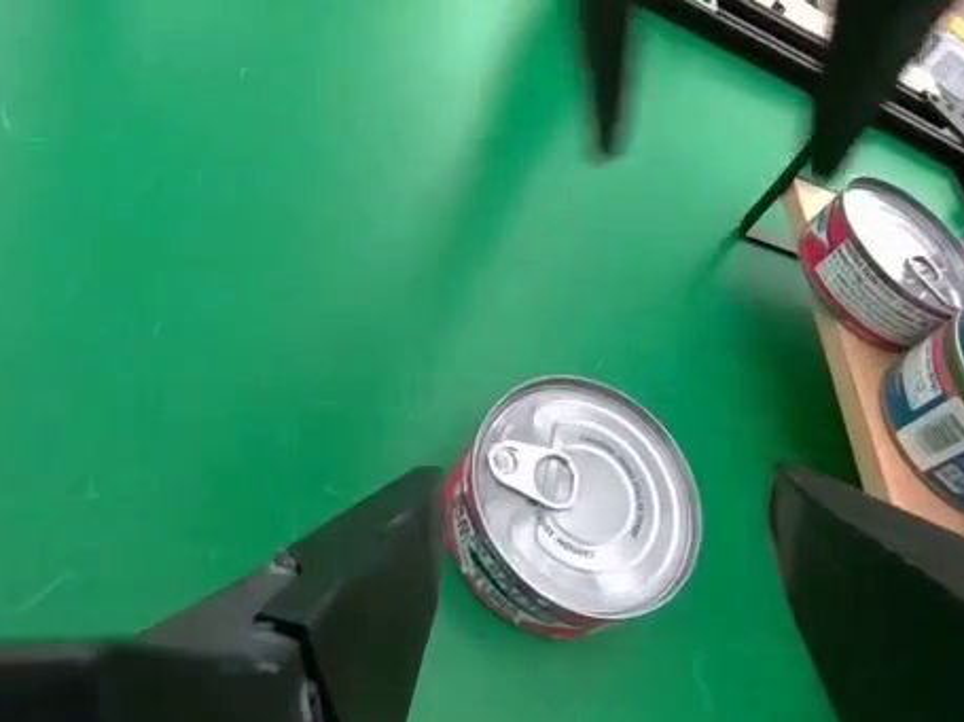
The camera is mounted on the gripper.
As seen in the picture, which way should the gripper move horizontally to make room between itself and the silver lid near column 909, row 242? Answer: left
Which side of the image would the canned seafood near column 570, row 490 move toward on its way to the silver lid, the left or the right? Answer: right
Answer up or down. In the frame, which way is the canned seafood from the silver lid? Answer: down
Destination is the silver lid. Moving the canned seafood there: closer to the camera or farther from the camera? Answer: farther
